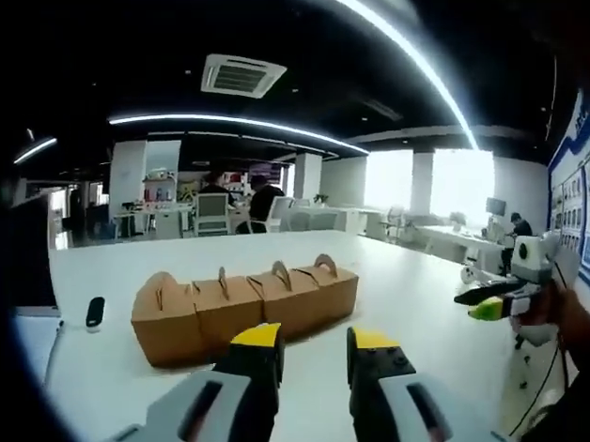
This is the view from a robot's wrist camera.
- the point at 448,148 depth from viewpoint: 3337 mm.
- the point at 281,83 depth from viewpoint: 2428 mm.
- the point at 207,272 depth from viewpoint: 531 mm.
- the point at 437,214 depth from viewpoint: 3735 mm.
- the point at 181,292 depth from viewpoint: 229 mm.
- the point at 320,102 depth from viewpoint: 2999 mm.
